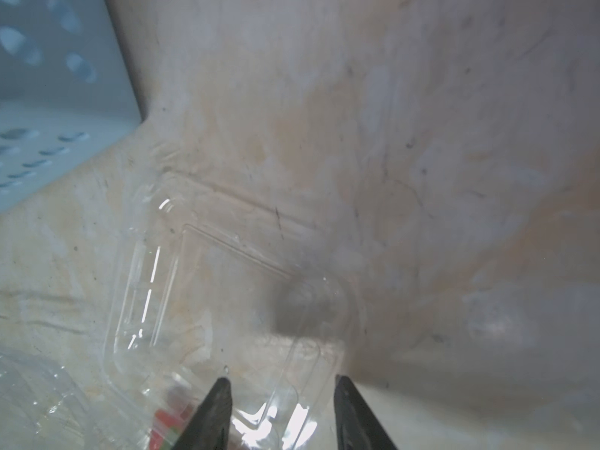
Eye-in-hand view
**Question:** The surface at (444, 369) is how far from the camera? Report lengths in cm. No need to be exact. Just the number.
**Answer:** 8

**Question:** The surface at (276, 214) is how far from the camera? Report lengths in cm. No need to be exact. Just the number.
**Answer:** 9

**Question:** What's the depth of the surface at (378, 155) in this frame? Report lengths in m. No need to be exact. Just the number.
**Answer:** 0.08

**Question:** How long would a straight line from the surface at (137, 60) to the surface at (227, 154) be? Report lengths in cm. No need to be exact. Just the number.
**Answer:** 5

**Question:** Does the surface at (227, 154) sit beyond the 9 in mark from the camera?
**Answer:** no

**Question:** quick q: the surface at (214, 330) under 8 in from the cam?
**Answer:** yes

